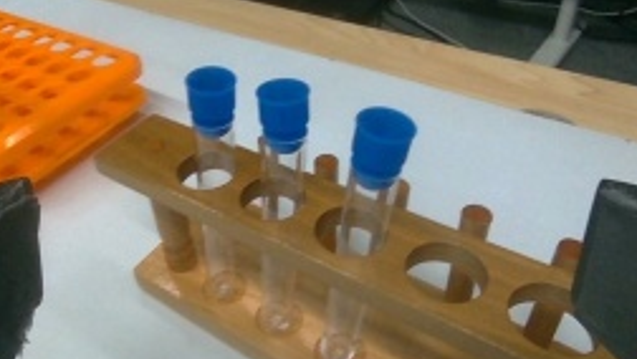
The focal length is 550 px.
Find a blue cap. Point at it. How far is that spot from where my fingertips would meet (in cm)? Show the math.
Where the fingertips would meet: at (292, 200), depth ≈ 11.2 cm
Blue cap: at (281, 92), depth ≈ 16.5 cm
Ahead = object depth − fingertip depth = 16.5 − 11.2 = 5.3 cm
Right of the fingertips ≈ 0.1 cm
Down from the fingertips ≈ -2.9 cm
Distance = √(ahead² + right² + down²) = √(5.3² + 0.1² + (-2.9)²) = 6.0 cm
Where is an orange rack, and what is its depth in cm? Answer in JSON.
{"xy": [61, 92], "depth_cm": 34.1}
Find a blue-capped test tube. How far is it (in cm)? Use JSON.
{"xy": [385, 130], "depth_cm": 15.0}
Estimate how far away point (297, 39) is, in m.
0.499
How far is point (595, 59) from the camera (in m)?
1.525
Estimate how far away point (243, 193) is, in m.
0.193
